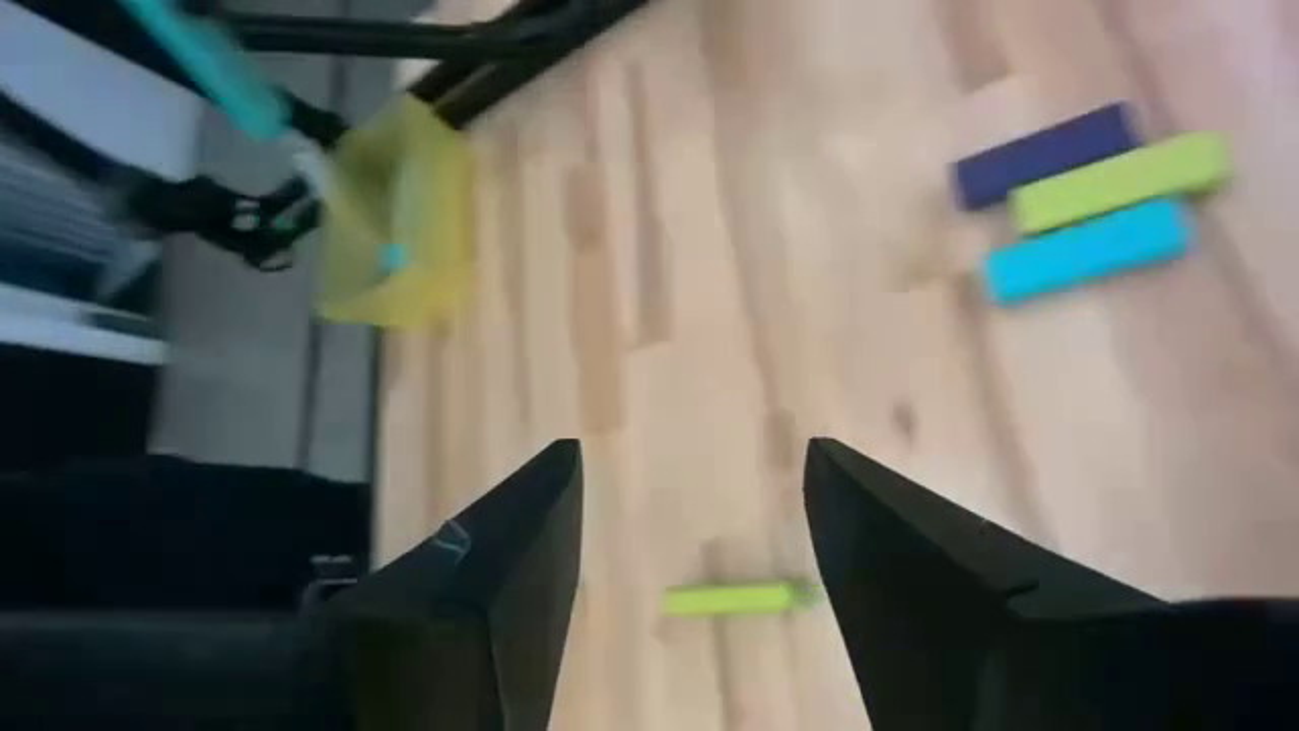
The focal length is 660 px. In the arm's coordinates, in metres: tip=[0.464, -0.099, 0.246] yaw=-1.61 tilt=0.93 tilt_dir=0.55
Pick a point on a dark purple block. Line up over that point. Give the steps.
Dark purple block: pixel (1088, 139)
Going straight down, the gripper lands at: (999, 560)
Gap right in the image ≈ 0.074 m
Gap up in the image ≈ 0.181 m
Image right, in the arm's axes = (cos(yaw), sin(yaw)) = (cos(-1.61), sin(-1.61)) = (-0.039, -0.999)
Image up, in the arm's axes = (-sin(yaw), cos(yaw)) = (0.999, -0.039)
Move = gap right · image right + gap up · image up = 0.074 · (-0.039, -0.999) + 0.181 · (0.999, -0.039) = (0.178, -0.081) m
Goal = tip + move = (0.464, -0.099) + (0.178, -0.081) = (0.642, -0.180) m
Distance to move = √(0.178² + (-0.081)²) = 0.196 m
Lined up to begin with (within 0.02 m)? 0.196 ≥ 0.02, so no
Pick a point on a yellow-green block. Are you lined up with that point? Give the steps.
Yellow-green block: pixel (1180, 165)
Going straight down, the gripper lands at: (999, 560)
Gap right in the image ≈ 0.101 m
Gap up in the image ≈ 0.155 m
Image right, in the arm's axes = (cos(yaw), sin(yaw)) = (cos(-1.61), sin(-1.61)) = (-0.039, -0.999)
Image up, in the arm's axes = (-sin(yaw), cos(yaw)) = (0.999, -0.039)
Move = gap right · image right + gap up · image up = 0.101 · (-0.039, -0.999) + 0.155 · (0.999, -0.039) = (0.151, -0.107) m
Goal = tip + move = (0.464, -0.099) + (0.151, -0.107) = (0.615, -0.206) m
Distance to move = √(0.151² + (-0.107)²) = 0.185 m
Lined up (within 0.02 m)? 0.185 ≥ 0.02, so no
